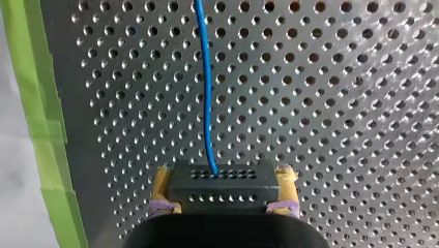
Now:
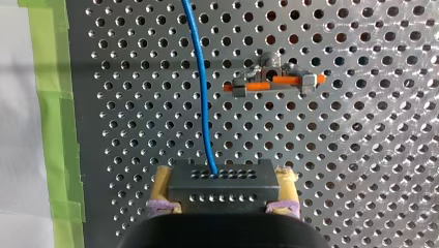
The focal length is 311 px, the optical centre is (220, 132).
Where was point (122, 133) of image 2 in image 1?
[99, 43]
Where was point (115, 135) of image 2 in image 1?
[91, 46]
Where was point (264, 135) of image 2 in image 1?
[261, 46]
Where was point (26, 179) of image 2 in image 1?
out of view
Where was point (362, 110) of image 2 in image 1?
[376, 14]
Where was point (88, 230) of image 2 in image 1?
[72, 152]
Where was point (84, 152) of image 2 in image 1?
[58, 66]
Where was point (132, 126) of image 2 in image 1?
[109, 35]
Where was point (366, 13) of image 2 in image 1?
out of view
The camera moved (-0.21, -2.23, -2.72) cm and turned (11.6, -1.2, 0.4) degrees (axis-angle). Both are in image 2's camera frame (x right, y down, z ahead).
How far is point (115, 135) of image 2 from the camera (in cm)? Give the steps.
Match in image 1: (91, 46)
Lens distortion: small
With the camera's turn undone = (91, 46) rotated by (-11.6, 1.2, -0.4) degrees = (102, 112)
Parallax in y = 112 − 135 = -23 px
Pixels from centre = 112 − 132 = -20 px
Depth = (focal length × move down − pixels from centre × move ahead) ÷ parallax = (311 × (-2.23) − (-20) × (-2.72)) ÷ (-23) = (-693.53 − 54.4) ÷ (-23) = -747.93 ÷ (-23) = 32.5 cm
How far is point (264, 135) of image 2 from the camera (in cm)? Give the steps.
Match in image 1: (261, 46)
Lens distortion: small
With the camera's turn undone = (261, 46) rotated by (-11.6, 1.2, -0.4) degrees = (266, 111)
Parallax in y = 111 − 135 = -24 px
Pixels from centre = 111 − 132 = -21 px
Depth = (focal length × move down − pixels from centre × move ahead) ÷ parallax = (311 × (-2.23) − (-21) × (-2.72)) ÷ (-24) = (-693.53 − 57.12) ÷ (-24) = -750.65 ÷ (-24) = 31.3 cm
